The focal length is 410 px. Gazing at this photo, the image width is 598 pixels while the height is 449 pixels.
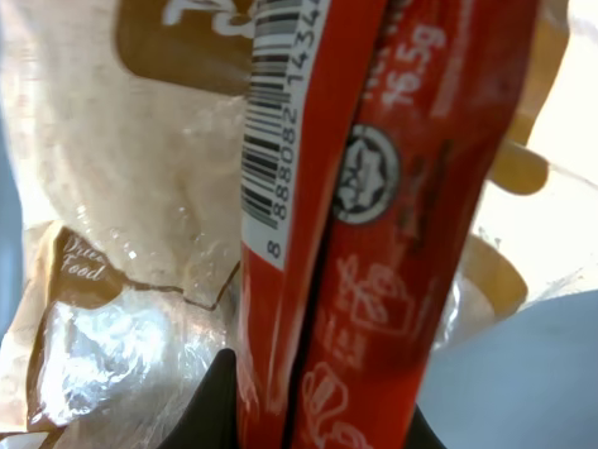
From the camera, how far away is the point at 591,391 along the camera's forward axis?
11.3 cm

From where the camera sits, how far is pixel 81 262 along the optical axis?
0.378 feet

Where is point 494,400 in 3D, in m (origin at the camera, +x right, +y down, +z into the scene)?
(0.056, 0.050, 0.117)

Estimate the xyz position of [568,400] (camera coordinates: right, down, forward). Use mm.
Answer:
(75, 49, 115)

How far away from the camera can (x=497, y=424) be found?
119 millimetres

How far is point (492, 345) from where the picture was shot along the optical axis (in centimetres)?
11.4

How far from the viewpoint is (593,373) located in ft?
0.368

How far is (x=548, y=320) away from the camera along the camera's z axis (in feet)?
0.362

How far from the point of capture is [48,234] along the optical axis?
0.115 meters

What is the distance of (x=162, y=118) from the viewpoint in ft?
0.353

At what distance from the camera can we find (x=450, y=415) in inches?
4.71

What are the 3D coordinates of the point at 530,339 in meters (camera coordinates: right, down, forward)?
(0.063, 0.031, 0.112)
